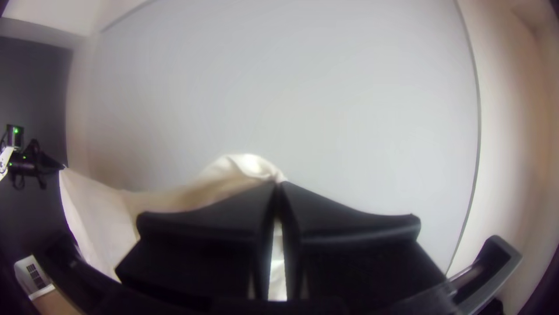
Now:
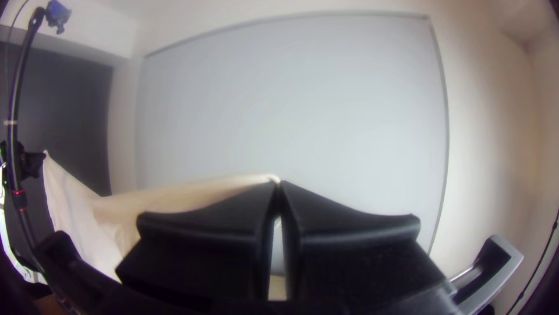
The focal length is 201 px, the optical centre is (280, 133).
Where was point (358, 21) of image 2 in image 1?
out of view
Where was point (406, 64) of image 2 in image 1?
[434, 27]
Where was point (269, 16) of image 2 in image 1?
out of view
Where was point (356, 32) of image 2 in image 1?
out of view
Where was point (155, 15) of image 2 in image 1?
out of view
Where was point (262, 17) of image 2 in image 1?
out of view
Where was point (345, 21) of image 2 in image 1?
out of view
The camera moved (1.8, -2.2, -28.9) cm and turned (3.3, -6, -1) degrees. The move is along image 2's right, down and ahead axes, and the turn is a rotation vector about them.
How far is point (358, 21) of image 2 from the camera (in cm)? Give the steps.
Match in image 1: out of view, so can't triangulate
Depth by eye ≈ 74.8 cm
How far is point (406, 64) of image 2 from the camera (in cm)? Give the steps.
Match in image 1: (434, 27)
Lens distortion: too large to triangulate
Depth by eye ≈ 69.4 cm
